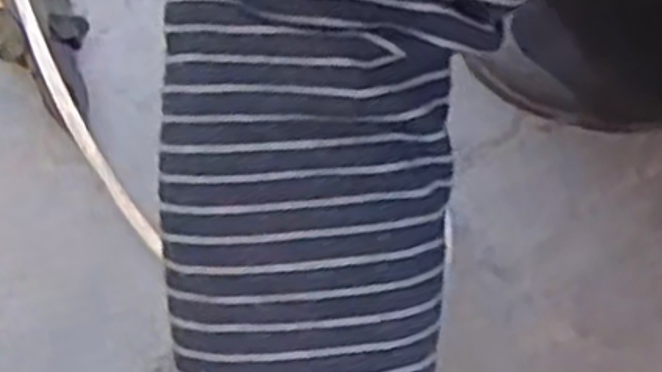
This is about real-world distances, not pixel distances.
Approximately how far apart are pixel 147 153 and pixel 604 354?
0.925 ft

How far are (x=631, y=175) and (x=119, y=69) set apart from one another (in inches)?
12.33

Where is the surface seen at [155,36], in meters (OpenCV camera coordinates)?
(-0.111, -0.094, 0.673)

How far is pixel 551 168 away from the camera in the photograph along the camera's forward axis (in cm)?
64.7

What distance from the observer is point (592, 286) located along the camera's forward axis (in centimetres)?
62.5

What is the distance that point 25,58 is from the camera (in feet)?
2.055

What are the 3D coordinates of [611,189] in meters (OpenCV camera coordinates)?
(0.164, 0.003, 0.649)

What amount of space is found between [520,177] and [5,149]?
11.92 inches

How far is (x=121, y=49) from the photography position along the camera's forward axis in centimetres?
66.3

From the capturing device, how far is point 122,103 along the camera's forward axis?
24.93 inches

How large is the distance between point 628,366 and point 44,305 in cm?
32.6

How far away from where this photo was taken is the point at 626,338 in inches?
24.06

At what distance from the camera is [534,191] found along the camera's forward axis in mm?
640

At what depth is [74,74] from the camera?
2.062ft

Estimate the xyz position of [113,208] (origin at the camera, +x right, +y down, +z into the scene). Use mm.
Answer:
(-124, 13, 601)

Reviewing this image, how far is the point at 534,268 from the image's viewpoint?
627 millimetres

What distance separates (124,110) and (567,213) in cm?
26.8

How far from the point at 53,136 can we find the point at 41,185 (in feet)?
0.101
